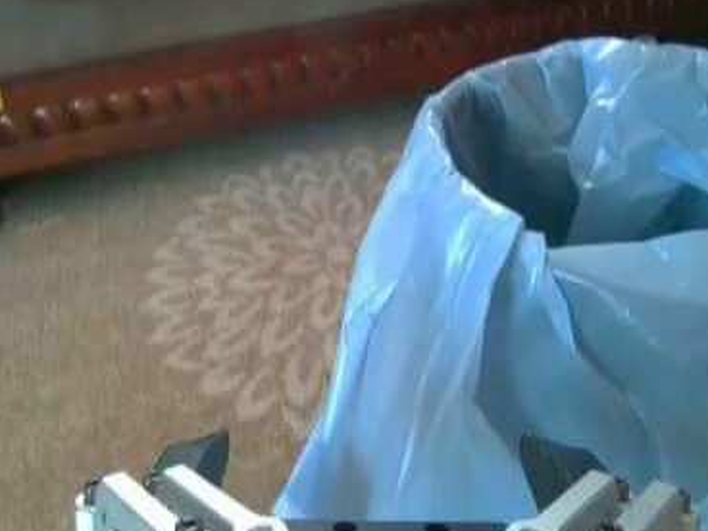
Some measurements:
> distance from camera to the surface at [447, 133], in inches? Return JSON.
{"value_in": 13.3}
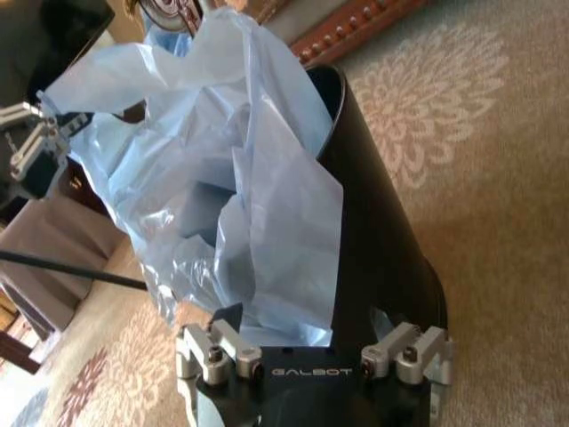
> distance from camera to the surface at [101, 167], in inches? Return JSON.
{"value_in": 12.6}
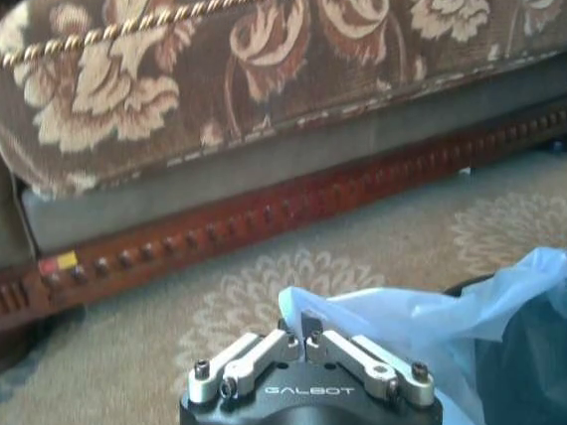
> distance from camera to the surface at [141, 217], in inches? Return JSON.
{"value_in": 23.4}
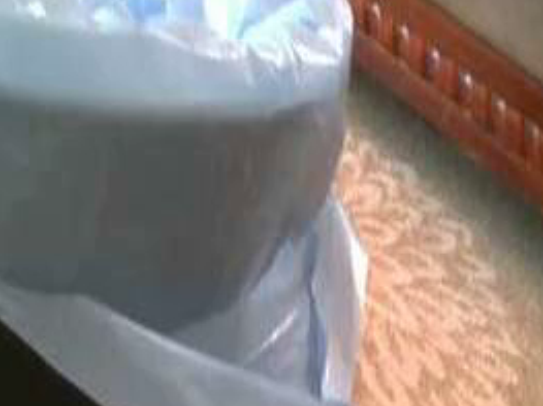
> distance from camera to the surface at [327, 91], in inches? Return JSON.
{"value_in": 7.4}
